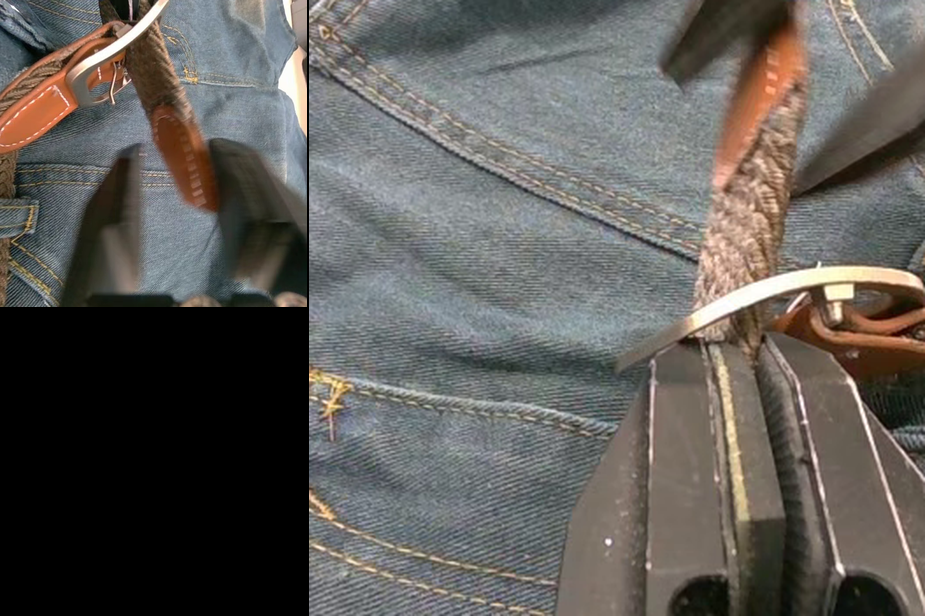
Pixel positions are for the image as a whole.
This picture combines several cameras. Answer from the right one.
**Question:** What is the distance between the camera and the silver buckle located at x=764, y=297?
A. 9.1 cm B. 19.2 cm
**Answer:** A

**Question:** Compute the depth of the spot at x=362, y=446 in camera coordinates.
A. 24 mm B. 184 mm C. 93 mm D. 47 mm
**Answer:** B

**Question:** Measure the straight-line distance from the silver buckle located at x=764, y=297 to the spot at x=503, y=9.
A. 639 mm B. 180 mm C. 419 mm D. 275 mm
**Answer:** B

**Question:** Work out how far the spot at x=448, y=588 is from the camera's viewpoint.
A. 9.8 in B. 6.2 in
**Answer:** B

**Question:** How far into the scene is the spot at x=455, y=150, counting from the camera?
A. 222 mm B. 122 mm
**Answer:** A

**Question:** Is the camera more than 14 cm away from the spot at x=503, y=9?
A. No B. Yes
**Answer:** B

